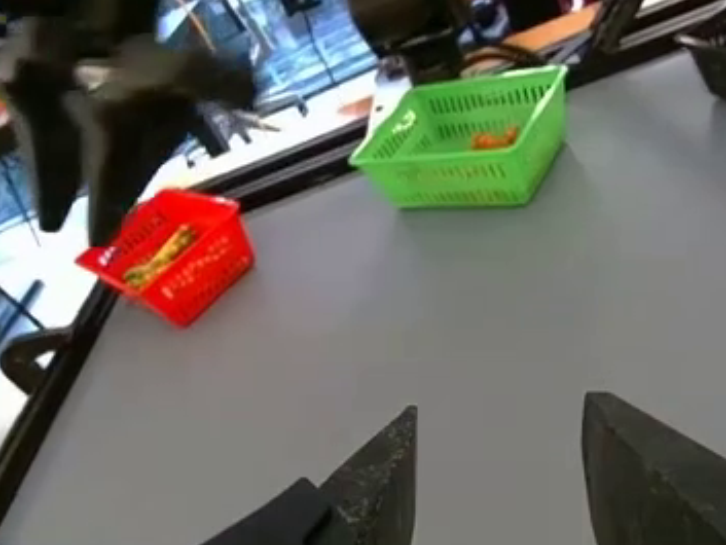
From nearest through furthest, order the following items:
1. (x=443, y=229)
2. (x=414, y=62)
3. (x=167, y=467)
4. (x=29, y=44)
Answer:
(x=29, y=44)
(x=167, y=467)
(x=443, y=229)
(x=414, y=62)

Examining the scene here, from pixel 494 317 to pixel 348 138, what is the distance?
349 millimetres

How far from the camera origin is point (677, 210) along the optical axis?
40.9 centimetres

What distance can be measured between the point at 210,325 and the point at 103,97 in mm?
279

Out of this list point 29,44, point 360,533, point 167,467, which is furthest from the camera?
point 167,467

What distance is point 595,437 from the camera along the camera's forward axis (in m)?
0.09

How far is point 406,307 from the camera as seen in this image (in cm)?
46.0

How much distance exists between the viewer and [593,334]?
0.36m

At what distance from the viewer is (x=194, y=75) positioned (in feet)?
0.93

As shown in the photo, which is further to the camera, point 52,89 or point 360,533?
point 52,89

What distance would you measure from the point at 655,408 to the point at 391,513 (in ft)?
0.90

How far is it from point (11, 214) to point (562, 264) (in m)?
3.71

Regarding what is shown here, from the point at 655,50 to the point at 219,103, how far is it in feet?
1.40

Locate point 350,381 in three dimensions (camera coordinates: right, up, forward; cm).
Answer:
(-0.7, -7.0, 42.7)

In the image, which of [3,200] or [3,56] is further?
[3,200]

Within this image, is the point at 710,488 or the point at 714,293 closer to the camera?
the point at 710,488

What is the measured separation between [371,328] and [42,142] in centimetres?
22.2

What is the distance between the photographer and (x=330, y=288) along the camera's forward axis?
0.52 meters

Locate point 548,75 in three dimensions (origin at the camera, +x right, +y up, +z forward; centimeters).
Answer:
(14.5, 15.3, 51.4)

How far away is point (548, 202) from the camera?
478mm

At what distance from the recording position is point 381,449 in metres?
0.08

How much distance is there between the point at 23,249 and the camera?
3.55 m

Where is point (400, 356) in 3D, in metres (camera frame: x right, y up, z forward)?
(0.024, -0.054, 0.423)
